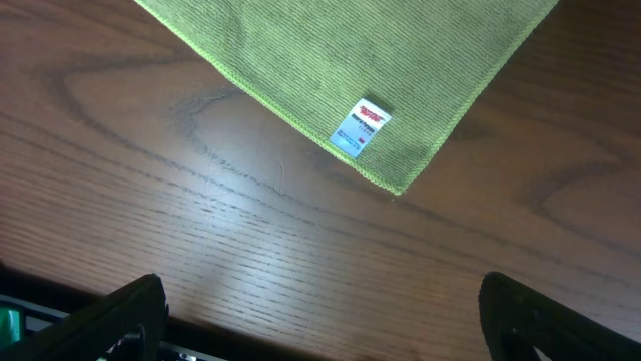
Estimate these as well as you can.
Edge to edge, the small white label spans 2 cm.
The vector from the green cloth @ (314,54) to the small white label @ (366,119) has a length of 5 cm.
The range from the camera to the green cloth @ (314,54) is 20 cm.
Measured along its longest side, the small white label is about 3 cm.
